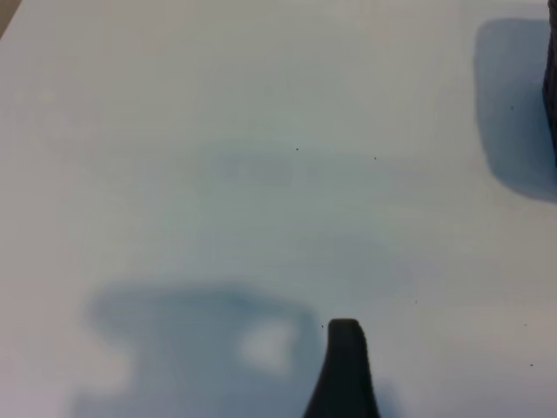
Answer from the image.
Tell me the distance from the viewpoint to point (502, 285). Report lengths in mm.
Somewhere near 256 mm.
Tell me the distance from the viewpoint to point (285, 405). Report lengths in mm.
Somewhere near 226 mm.
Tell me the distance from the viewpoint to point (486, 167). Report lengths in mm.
Somewhere near 295 mm.
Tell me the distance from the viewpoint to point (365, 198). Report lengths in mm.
Somewhere near 284 mm.
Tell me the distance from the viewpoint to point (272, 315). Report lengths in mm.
Somewhere near 248 mm.
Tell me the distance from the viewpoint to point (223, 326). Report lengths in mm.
Somewhere near 246 mm.
